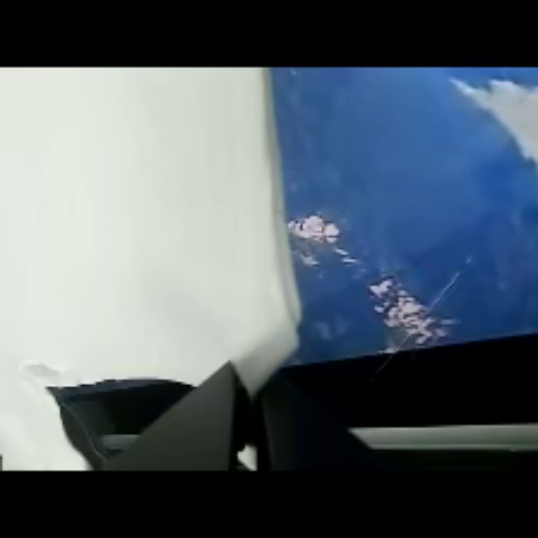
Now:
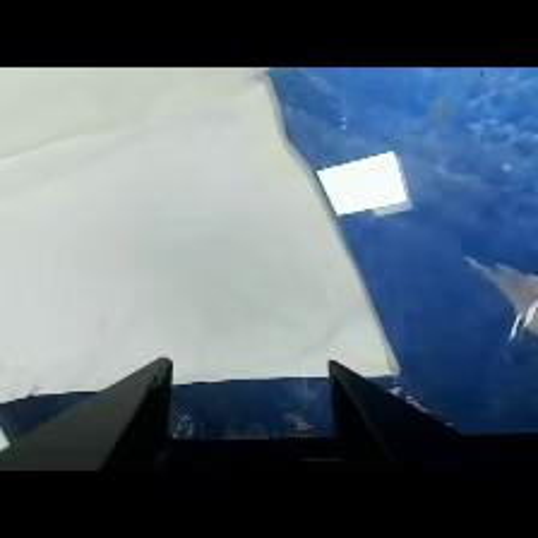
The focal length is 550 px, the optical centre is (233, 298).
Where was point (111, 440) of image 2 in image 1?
on the gripper
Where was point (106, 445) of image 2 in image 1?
on the gripper
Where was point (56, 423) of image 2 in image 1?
on the gripper
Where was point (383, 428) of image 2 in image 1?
on the gripper
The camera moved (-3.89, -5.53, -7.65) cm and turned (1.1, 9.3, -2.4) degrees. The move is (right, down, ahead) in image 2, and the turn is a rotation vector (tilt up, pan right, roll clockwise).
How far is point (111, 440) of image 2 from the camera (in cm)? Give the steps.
Same point in image 1: it moves with the camera, so can't triangulate
Estimated depth ≈ 13.7 cm
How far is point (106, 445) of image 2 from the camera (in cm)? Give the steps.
Same point in image 1: it moves with the camera, so can't triangulate
Estimated depth ≈ 13.4 cm
